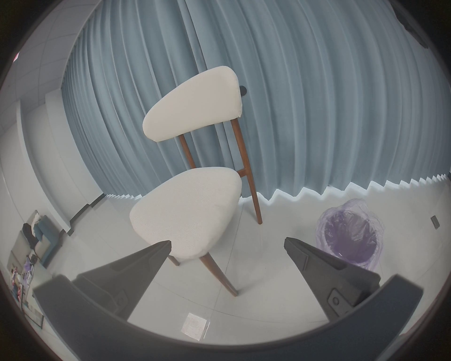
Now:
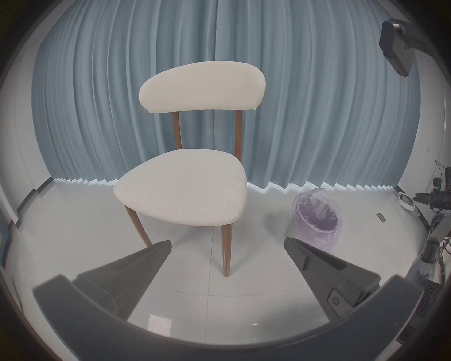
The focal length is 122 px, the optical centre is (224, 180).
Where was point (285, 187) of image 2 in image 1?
[321, 192]
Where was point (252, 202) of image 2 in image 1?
[281, 213]
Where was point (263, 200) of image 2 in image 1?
[294, 210]
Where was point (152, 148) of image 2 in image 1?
[179, 165]
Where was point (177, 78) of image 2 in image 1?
[167, 105]
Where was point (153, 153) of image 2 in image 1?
[181, 169]
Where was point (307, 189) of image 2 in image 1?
[350, 193]
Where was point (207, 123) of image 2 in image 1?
[219, 135]
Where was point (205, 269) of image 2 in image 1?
[217, 283]
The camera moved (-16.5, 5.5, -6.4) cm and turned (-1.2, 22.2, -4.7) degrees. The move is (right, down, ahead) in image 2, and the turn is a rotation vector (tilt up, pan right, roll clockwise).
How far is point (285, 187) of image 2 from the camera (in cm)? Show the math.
Match in image 1: (321, 192)
Lens distortion: too large to triangulate
Depth by eye: about 95.7 cm
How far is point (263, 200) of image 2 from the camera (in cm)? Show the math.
Match in image 1: (294, 210)
Lens distortion: too large to triangulate
Depth by eye: about 89.7 cm
